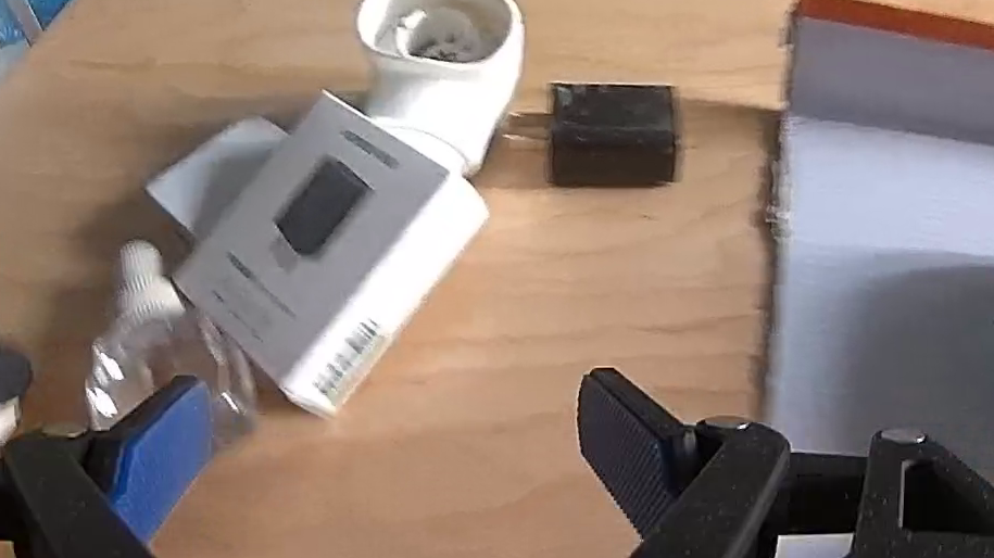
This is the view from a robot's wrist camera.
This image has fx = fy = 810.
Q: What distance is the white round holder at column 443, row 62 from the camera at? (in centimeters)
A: Roughly 24.3 centimeters.
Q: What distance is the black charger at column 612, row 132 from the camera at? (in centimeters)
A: Roughly 25.7 centimeters.
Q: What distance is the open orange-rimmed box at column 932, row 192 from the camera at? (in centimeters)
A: Roughly 23.2 centimeters.
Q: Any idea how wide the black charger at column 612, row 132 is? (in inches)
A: Roughly 1.7 inches.
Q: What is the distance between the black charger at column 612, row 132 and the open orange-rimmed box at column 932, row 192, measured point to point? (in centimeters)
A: Roughly 11.6 centimeters.
